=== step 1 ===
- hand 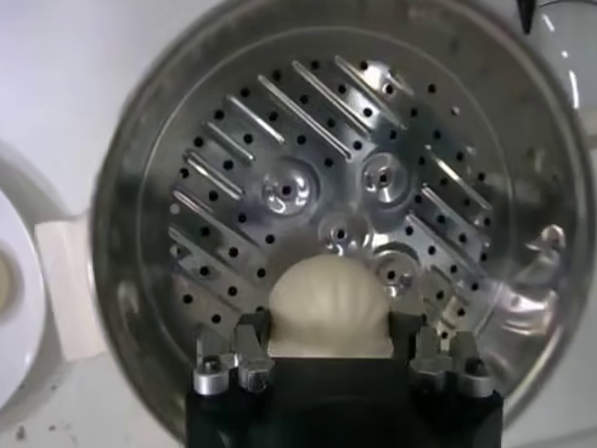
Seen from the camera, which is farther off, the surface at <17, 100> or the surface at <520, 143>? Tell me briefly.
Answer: The surface at <17, 100>, I'd say.
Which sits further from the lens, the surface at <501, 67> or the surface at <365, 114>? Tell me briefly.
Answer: Farther: the surface at <365, 114>
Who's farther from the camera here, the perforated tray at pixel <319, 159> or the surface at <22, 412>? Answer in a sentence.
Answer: I'd go with the surface at <22, 412>.
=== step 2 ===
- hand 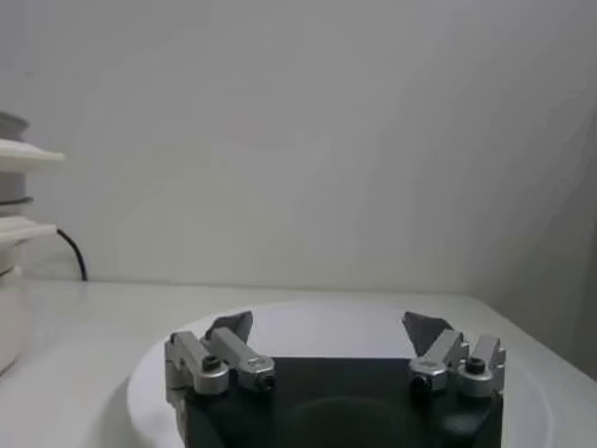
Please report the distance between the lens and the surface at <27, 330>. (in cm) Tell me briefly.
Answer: 38.5 cm.
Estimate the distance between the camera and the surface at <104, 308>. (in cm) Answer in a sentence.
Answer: Its depth is about 53.3 cm.
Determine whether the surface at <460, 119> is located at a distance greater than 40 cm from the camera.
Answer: yes
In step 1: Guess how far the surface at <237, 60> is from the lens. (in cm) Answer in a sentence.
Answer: I'd estimate 25.0 cm.
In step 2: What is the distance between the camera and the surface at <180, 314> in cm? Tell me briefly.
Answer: Depth: 52.1 cm.
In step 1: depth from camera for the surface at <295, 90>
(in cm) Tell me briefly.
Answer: Approximately 27.0 cm.
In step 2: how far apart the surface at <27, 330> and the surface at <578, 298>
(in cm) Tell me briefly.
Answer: Around 82.3 cm.
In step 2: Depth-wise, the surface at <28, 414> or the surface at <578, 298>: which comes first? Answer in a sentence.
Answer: That would be the surface at <28, 414>.
